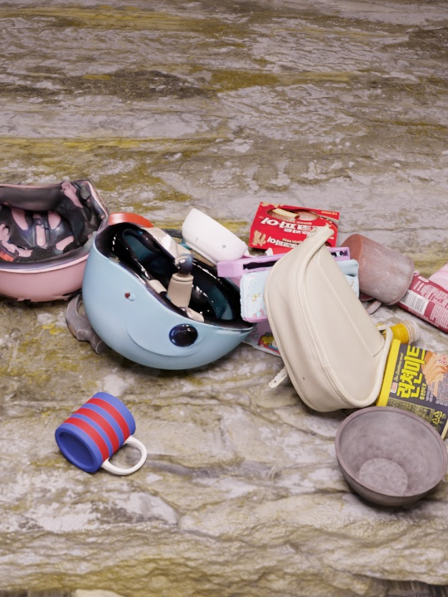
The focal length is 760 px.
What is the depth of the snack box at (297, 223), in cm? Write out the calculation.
Opposite edges: (250, 226), (337, 235)
Real size across the view ≈ 16.0 cm
Apparent size = √((337 - 250)² + (235 - 226)²) = 87 px
Distance from the camera = focal length × real size / apparent size = 760 × 16.0 / 87 = 139.8 cm
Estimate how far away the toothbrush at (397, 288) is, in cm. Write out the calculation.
Opposite edges: (359, 274), (419, 274)
Real size across the view ≈ 10.5 cm
Apparent size = 419 - 359 = 60 px
Distance from the camera = focal length × real size / apparent size = 760 × 10.5 / 60 = 133.0 cm
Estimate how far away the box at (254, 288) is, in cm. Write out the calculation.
Opposite edges: (219, 276), (348, 248)
Real size across the view ≈ 20.0 cm
Apparent size = √((348 - 219)² + (276 - 248)²) = 132 px
Distance from the camera = focal length × real size / apparent size = 760 × 20.0 / 132 = 115.2 cm
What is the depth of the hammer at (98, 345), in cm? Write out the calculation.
Opposite edges: (72, 299), (202, 320)
Real size across the view ≈ 22.0 cm
Apparent size = √((202 - 72)² + (320 - 299)²) = 132 px
Distance from the camera = focal length × real size / apparent size = 760 × 22.0 / 132 = 126.7 cm
